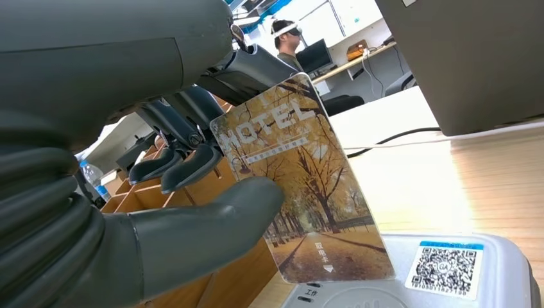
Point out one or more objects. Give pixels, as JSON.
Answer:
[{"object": "card reader", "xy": [416, 289]}, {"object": "room key", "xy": [301, 187]}]

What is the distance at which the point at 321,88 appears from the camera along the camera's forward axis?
3203mm
